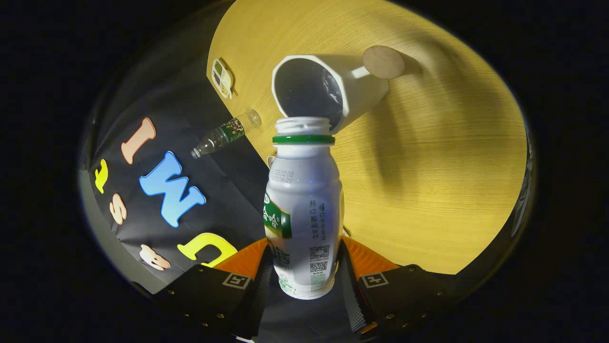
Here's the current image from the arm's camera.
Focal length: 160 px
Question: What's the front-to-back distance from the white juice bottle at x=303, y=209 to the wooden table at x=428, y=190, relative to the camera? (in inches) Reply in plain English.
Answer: Close to 3.6 in.

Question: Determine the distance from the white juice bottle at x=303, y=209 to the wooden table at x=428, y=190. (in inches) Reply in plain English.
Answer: The distance is about 7.8 in.

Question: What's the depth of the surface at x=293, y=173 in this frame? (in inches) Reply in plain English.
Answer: Depth: 3.3 in.

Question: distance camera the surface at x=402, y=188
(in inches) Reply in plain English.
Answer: I'd say 8.6 in.

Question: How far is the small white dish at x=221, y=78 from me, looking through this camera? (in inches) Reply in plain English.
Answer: Somewhere near 13.4 in.

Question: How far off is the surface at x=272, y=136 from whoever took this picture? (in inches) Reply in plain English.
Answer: Maybe 17.0 in.

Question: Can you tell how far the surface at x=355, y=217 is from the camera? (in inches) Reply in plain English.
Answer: Estimated at 16.1 in.

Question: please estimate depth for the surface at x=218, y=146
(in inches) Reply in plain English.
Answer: The depth is 14.1 in.

